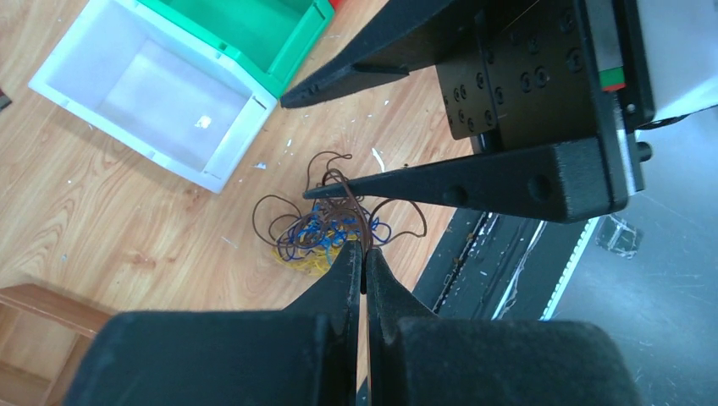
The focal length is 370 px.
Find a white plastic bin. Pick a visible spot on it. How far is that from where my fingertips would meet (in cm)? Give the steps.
Where the fingertips would meet: at (363, 252), depth ≈ 14.9 cm
White plastic bin: at (133, 75), depth ≈ 40.8 cm
Forward = object depth - fingertip depth = 40.8 - 14.9 = 25.9 cm
Right of the fingertips ≈ -26.1 cm
Down from the fingertips ≈ -16.6 cm
Distance = √(forward² + right² + down²) = √(25.9² + (-26.1)² + (-16.6)²) = 40.3 cm
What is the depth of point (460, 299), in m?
0.438
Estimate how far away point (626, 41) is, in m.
0.088
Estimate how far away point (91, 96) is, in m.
0.381
